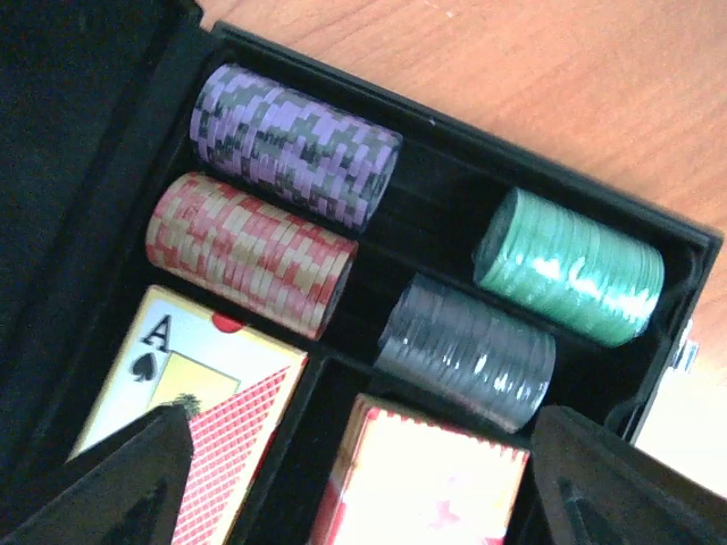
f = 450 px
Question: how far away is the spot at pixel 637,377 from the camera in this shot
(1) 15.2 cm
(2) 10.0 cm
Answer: (1) 15.2 cm

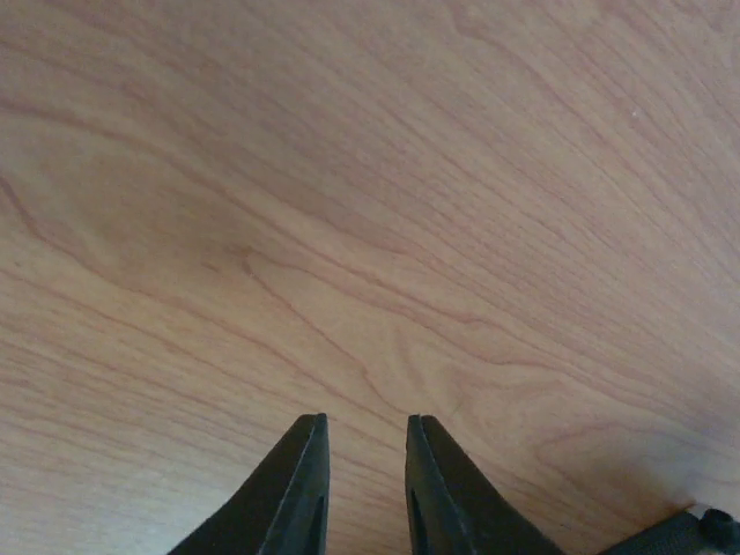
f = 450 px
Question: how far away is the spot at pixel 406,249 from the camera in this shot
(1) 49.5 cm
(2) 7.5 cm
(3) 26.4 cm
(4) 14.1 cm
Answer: (4) 14.1 cm

